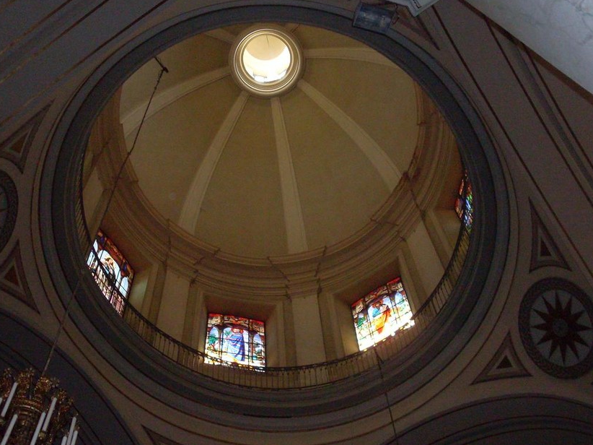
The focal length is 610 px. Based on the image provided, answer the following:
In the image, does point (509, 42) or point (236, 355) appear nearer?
point (509, 42)

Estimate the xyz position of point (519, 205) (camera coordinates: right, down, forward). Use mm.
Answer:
(2927, -224, 8074)

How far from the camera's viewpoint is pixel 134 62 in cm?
755

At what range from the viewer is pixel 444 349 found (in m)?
9.07

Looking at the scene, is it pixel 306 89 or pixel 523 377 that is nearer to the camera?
pixel 523 377

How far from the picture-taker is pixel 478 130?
313 inches

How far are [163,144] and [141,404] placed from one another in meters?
6.90

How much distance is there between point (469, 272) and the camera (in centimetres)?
883

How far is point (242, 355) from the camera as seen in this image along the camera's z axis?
11609mm

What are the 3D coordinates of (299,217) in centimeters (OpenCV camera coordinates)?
(6, -13, 1449)

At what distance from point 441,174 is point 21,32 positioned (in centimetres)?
809

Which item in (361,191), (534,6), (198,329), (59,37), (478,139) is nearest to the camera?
(534,6)

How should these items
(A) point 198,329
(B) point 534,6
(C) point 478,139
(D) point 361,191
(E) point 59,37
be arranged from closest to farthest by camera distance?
(B) point 534,6
(E) point 59,37
(C) point 478,139
(A) point 198,329
(D) point 361,191

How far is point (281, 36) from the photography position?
15153mm

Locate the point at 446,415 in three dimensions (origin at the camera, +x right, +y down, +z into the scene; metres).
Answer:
(2.13, 2.73, 8.78)

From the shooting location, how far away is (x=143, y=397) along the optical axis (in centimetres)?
889

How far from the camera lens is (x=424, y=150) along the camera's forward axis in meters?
12.1

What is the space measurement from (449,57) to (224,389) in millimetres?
5956

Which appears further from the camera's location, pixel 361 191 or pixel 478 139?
pixel 361 191

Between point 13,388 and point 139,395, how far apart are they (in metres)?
3.81

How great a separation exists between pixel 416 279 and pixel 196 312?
4144 millimetres

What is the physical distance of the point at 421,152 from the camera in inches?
478

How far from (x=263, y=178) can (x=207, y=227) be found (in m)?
2.02
